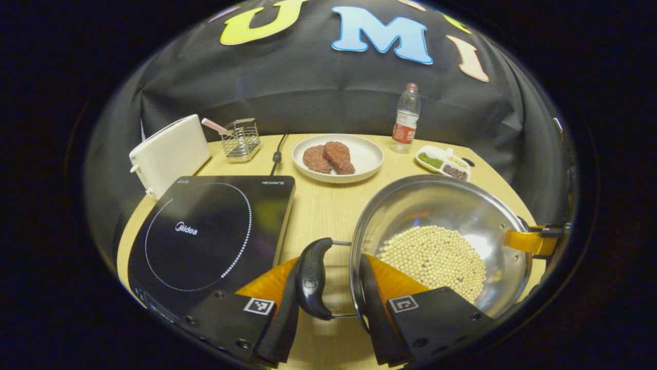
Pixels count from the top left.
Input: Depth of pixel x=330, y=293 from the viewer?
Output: 16.4 cm
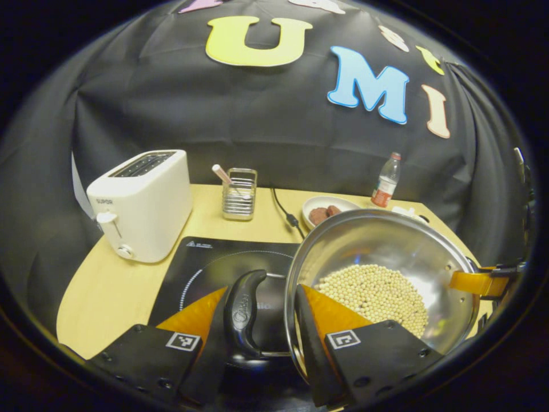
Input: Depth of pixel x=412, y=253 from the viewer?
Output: 21.9 cm
